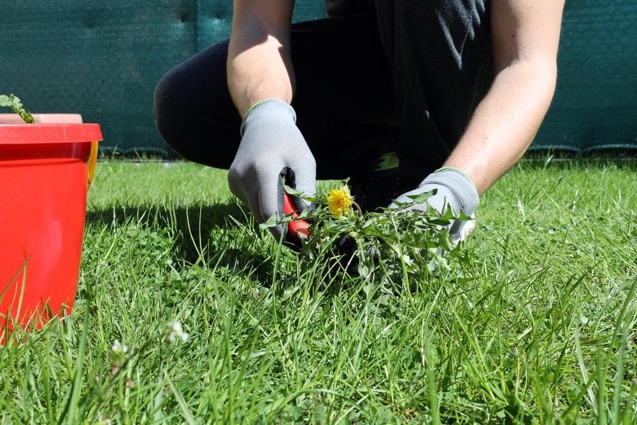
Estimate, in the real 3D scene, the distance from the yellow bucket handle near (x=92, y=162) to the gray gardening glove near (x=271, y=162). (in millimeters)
Approx. 218 mm
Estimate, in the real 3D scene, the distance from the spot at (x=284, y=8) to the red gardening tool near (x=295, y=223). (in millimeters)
Approx. 399 mm
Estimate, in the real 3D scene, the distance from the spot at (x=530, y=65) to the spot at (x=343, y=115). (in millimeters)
Approx. 428 mm
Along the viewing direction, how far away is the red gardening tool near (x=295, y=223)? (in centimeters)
Approx. 114.6 cm
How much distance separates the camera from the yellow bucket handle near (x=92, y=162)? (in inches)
Approx. 43.5 in
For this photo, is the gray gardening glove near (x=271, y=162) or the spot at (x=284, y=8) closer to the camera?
The gray gardening glove near (x=271, y=162)
